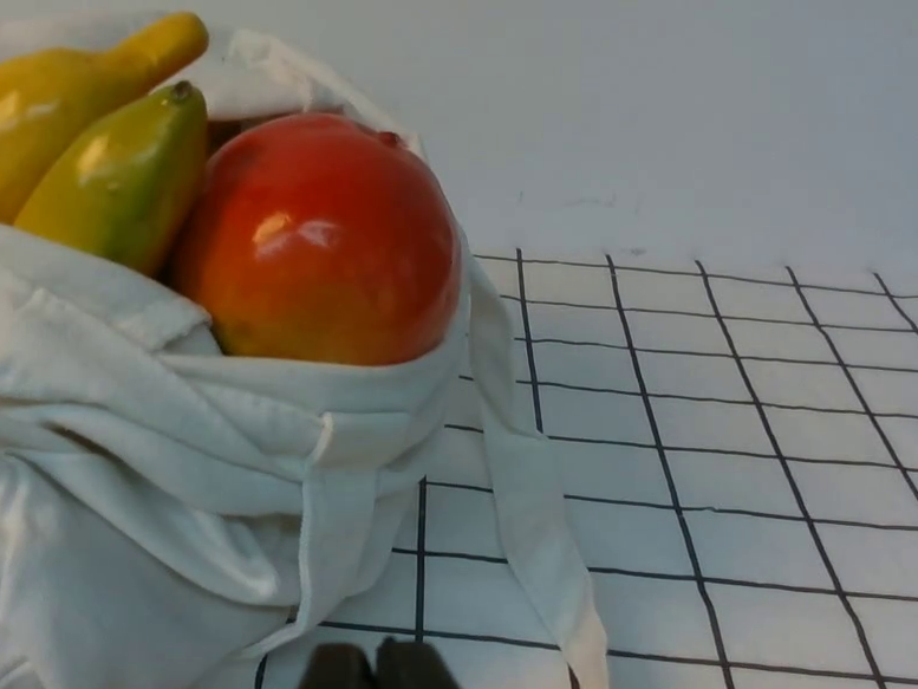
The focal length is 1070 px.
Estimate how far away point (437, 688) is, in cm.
10.3
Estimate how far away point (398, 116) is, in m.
0.520
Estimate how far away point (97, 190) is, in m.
0.216
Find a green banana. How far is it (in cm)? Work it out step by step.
Position in the image: (123, 177)
Endpoints: (76, 140), (194, 202)
Apparent span = sqrt((194 - 76)^2 + (202 - 140)^2) = 133 px
True span ≈ 2.7 cm
Depth = focal length * true span / apparent span = 1070 * 2.7 / 133 = 21.7 cm
